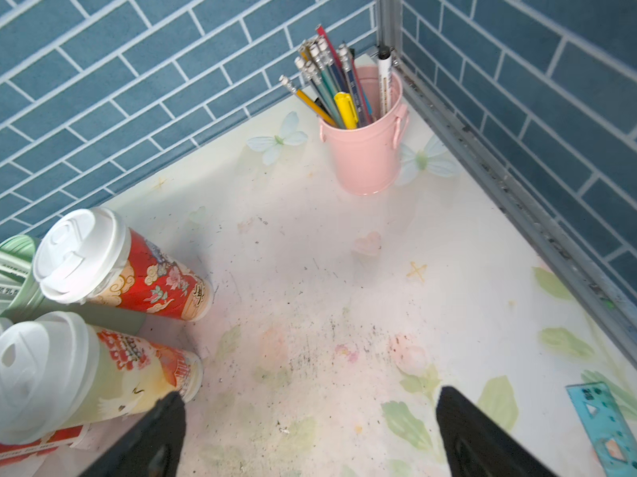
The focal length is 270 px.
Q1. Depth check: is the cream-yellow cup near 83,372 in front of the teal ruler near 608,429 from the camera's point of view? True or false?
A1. true

